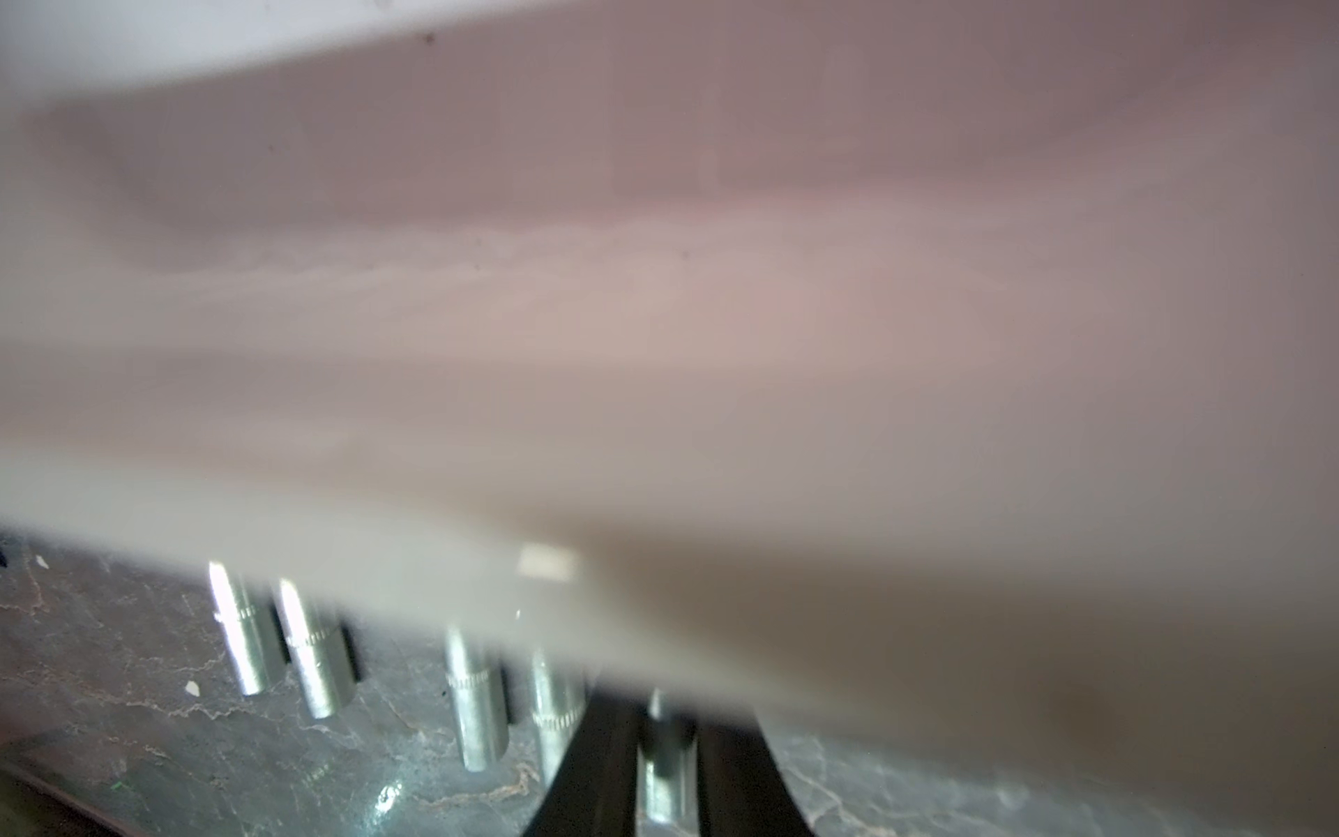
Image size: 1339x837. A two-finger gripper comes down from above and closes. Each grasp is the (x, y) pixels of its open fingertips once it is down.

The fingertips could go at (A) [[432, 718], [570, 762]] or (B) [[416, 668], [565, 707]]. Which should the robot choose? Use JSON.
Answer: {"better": "A", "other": "blocked"}

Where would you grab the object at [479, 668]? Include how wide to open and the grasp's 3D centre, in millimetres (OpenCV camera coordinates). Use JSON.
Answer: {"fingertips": [[409, 691], [584, 760]], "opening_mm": 52, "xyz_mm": [-44, 76, 122]}

